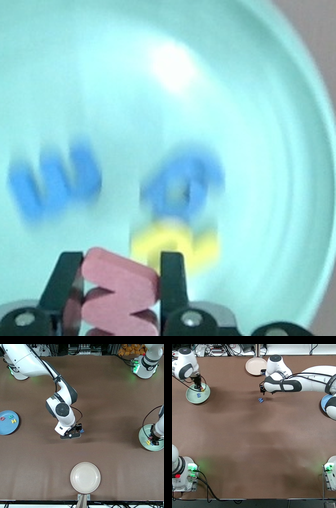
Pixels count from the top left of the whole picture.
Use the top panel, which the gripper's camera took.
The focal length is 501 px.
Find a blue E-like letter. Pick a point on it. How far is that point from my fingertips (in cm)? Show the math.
Where the fingertips would meet: pixel (120, 297), depth ≈ 16.4 cm
Blue E-like letter: pixel (53, 180), depth ≈ 20.7 cm
Ahead = object depth - fingertip depth = 20.7 - 16.4 = 4.3 cm
Right of the fingertips ≈ -3.1 cm
Down from the fingertips ≈ -3.2 cm
Straight-line distance = sqrt(ahead^2 + right^2 + down^2) = sqrt(4.3^2 + (-3.1)^2 + (-3.2)^2) = 6.2 cm
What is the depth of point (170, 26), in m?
0.208
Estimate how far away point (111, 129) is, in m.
0.212
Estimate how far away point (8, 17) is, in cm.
20.7
